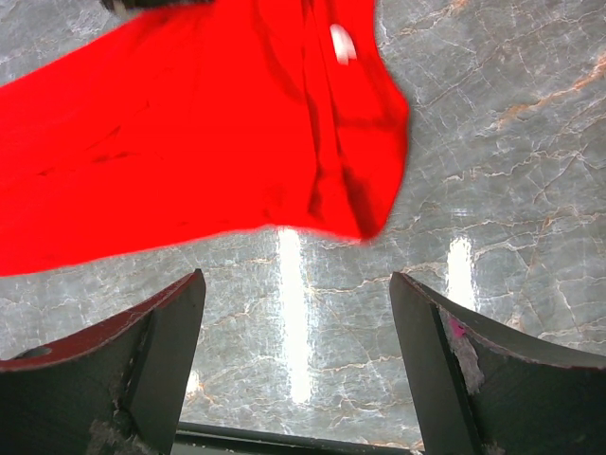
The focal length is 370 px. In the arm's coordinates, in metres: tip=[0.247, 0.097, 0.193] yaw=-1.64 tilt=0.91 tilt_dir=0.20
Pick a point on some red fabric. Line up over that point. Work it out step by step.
Red fabric: at (204, 120)
Where the gripper would land: (366, 252)
Gap right in the picture ~ -0.151 m
Gap up in the picture ~ 0.125 m
Picture right, in the arm's axes = (cos(yaw), sin(yaw)) = (cos(-1.64), sin(-1.64)) = (-0.069, -0.998)
Picture up, in the arm's axes = (-sin(yaw), cos(yaw)) = (0.998, -0.069)
Move = gap right * picture right + gap up * picture up = -0.151 * (-0.069, -0.998) + 0.125 * (0.998, -0.069) = (0.135, 0.142) m
Goal = tip + move = (0.247, 0.097) + (0.135, 0.142) = (0.382, 0.239) m
Length of the move = sqrt(0.135**2 + 0.142**2) = 0.196 m
Already lined up (within 0.02 m)? 0.196 >= 0.02, so no
